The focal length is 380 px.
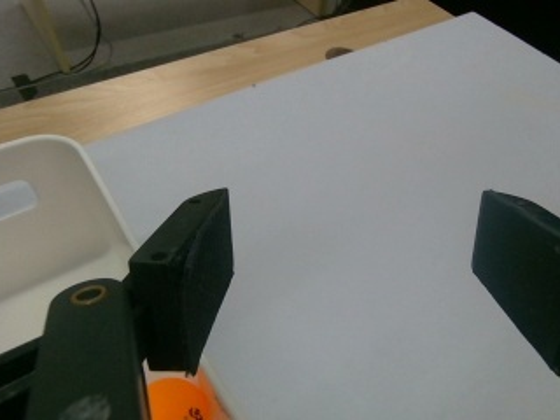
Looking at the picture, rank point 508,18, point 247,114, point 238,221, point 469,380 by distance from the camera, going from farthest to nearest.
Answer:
point 508,18 > point 247,114 > point 238,221 > point 469,380

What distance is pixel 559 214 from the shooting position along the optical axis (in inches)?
12.66

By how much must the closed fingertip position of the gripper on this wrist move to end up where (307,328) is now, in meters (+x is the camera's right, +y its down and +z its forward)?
(-0.003, 0.071, 0.136)

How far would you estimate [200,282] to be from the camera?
0.263 ft

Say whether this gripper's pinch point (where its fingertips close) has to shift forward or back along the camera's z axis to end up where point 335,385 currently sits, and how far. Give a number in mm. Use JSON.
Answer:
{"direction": "forward", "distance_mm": 116}

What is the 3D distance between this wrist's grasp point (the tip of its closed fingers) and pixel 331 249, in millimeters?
176

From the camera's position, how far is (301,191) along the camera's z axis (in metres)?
0.316

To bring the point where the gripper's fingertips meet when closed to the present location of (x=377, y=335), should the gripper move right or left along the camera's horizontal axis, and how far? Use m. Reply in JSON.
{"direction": "right", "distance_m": 0.044}

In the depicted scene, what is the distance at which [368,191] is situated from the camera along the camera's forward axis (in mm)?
321

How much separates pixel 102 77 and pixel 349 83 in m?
1.304

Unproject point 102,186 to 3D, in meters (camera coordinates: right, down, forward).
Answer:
(-0.082, -0.011, 0.183)

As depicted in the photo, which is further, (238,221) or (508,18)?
(508,18)

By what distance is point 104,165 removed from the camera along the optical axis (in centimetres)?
32.1

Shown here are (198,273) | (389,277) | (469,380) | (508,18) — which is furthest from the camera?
(508,18)

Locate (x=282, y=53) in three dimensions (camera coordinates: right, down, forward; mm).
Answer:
(4, -195, 472)

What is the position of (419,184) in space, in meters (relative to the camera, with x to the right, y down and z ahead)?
(0.125, -0.023, 0.331)

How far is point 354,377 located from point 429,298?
8.1 centimetres

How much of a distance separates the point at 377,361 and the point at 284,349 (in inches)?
2.35

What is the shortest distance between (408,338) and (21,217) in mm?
244

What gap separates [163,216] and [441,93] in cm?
32.8

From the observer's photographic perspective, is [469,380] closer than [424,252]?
Yes

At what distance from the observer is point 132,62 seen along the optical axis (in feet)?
4.935

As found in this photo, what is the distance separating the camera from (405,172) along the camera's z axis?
338 millimetres

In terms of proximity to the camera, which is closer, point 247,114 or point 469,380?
point 469,380

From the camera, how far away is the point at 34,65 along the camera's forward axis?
1481 mm

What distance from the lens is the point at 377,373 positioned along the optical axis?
9.15 inches

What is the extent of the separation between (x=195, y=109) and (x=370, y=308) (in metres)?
0.243
